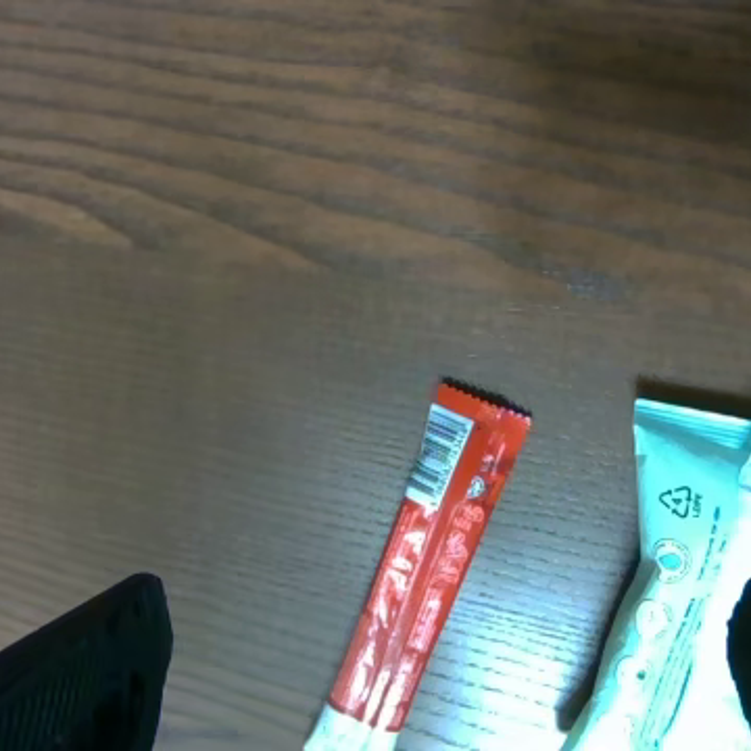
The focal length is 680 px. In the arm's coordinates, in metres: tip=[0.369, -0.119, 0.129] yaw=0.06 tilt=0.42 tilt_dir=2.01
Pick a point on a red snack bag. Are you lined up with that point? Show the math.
Red snack bag: pixel (476, 426)
Spot straight below the gripper: (503, 451)
Gap right in the picture ≈ -0.010 m
Gap up in the picture ≈ 0.009 m
Picture right, in the arm's axes = (cos(yaw), sin(yaw)) = (cos(0.06), sin(0.06)) = (0.998, 0.060)
Picture up, in the arm's axes = (-sin(yaw), cos(yaw)) = (-0.060, 0.998)
Move = gap right · picture right + gap up · picture up = -0.010 · (0.998, 0.060) + 0.009 · (-0.060, 0.998) = (-0.011, 0.008) m
Target = tip + move = (0.369, -0.119) + (-0.011, 0.008) = (0.358, -0.111) m
Length of the move = √((-0.011)² + 0.008²) = 0.014 m
Lined up (within 0.02 m)? 0.014 < 0.02, so yes
